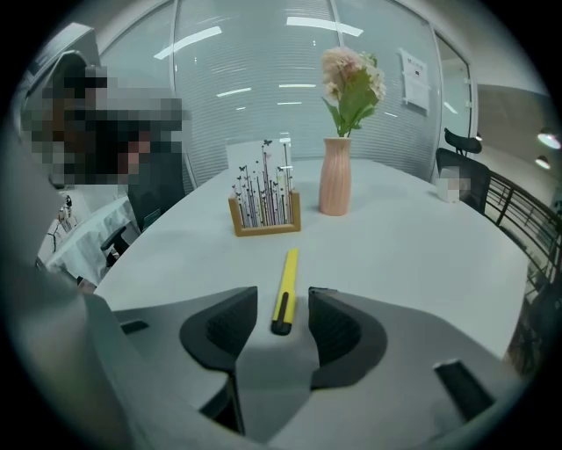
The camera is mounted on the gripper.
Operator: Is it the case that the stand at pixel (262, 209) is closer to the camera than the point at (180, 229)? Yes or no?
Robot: Yes.
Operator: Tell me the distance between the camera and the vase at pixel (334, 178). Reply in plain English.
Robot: Looking through the camera, the vase at pixel (334, 178) is about 19.9 centimeters away.
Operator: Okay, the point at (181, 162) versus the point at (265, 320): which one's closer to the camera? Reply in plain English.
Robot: Between the point at (181, 162) and the point at (265, 320), the lens is nearest to the point at (265, 320).
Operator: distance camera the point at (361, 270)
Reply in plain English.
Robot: Seen from the camera, the point at (361, 270) lies at a depth of 13.4 centimeters.
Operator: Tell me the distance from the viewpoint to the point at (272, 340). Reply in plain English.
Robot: Relative to the camera, the point at (272, 340) sits at a depth of 8.7 centimeters.
